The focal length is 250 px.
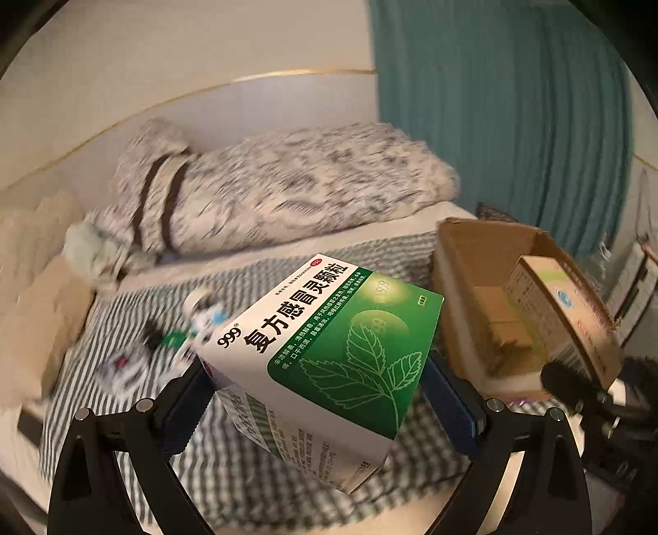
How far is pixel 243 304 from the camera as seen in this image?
0.486 m

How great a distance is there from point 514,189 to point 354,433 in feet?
7.581

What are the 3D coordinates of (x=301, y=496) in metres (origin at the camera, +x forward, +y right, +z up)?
(0.205, -0.020, -0.236)

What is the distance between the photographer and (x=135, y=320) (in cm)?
46.7

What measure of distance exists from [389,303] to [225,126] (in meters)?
1.307

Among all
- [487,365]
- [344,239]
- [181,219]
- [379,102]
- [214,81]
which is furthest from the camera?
[379,102]

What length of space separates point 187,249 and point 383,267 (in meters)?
0.482

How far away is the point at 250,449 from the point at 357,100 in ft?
4.703

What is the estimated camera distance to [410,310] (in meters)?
0.107

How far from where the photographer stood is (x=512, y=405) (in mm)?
246

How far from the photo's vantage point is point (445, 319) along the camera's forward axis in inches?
13.03

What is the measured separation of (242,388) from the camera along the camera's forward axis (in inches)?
3.13

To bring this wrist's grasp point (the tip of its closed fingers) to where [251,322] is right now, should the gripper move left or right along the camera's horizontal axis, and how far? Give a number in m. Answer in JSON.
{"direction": "left", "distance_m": 0.028}

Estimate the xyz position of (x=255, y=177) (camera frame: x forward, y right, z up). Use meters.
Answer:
(0.621, -0.171, 0.277)

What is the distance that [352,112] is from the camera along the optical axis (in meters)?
1.098

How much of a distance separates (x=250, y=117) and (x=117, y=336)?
1.120m

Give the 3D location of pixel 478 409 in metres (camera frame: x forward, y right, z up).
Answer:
(0.064, 0.052, -0.042)

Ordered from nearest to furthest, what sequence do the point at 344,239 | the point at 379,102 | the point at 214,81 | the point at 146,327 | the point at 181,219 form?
the point at 146,327 → the point at 181,219 → the point at 344,239 → the point at 214,81 → the point at 379,102

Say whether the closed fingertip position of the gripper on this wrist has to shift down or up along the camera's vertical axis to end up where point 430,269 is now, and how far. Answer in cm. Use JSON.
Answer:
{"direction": "up", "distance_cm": 5.7}

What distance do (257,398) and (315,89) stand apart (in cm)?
136.3

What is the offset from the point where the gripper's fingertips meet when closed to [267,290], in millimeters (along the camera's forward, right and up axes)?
(384, -106, 18)

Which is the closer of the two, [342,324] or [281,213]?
[342,324]

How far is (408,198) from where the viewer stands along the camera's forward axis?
27.70 inches

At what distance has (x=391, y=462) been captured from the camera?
23.1 centimetres

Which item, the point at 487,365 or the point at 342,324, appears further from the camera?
the point at 487,365

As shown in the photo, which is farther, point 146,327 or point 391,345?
point 146,327

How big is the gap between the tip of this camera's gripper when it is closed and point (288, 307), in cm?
3.5
